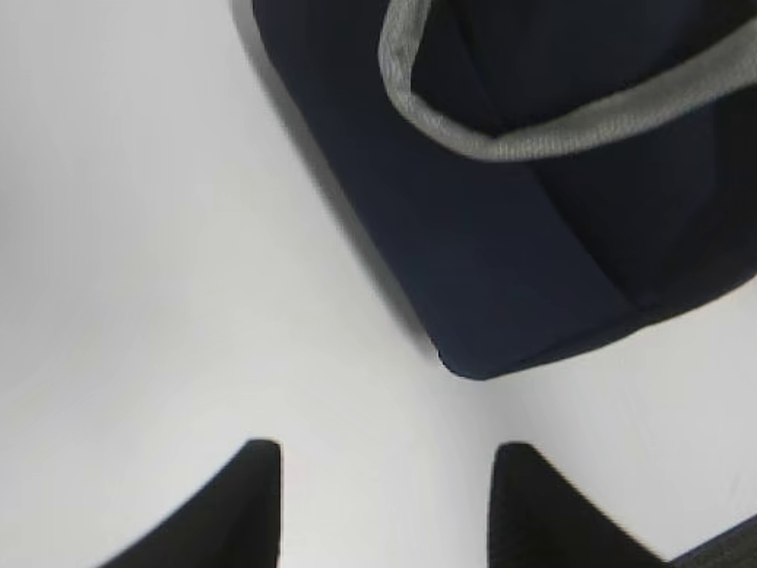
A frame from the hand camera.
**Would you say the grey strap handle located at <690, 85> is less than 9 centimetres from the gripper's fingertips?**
No

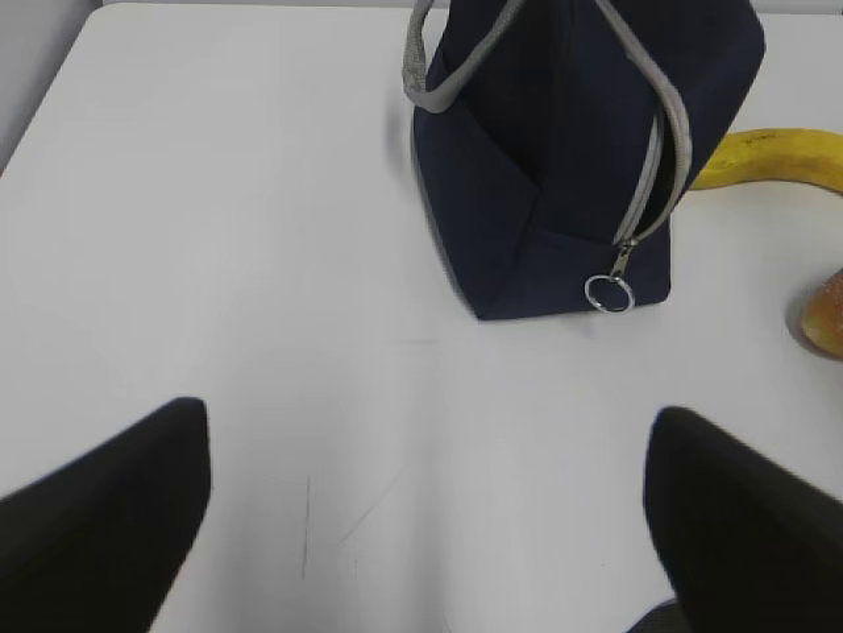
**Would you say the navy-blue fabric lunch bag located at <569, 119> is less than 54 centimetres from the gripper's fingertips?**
Yes

